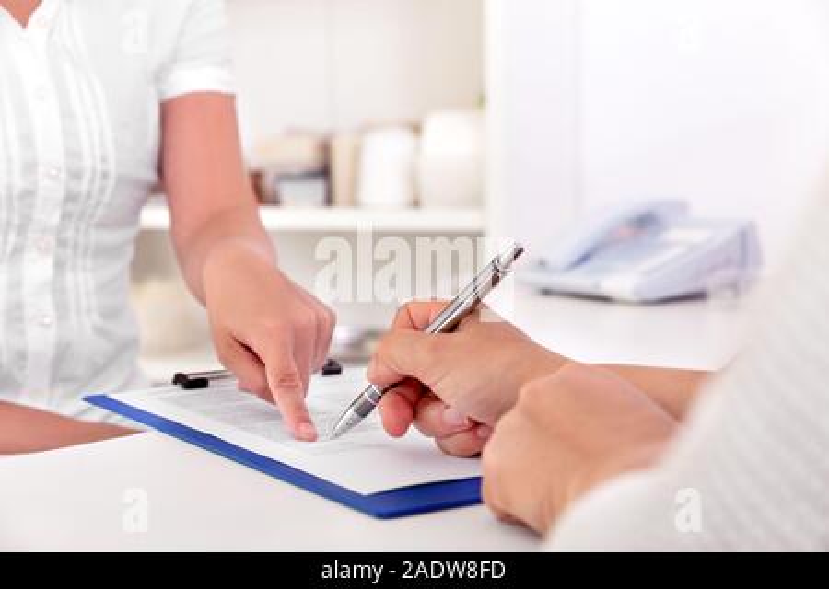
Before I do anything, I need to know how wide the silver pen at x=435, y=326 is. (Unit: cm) About 1.1 cm.
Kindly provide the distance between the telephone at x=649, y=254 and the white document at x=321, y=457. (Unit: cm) About 81.4 cm.
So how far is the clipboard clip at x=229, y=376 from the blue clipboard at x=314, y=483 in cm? About 25.9 cm.
